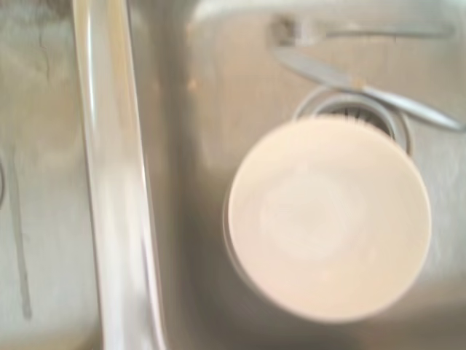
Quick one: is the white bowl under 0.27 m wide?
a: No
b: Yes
b
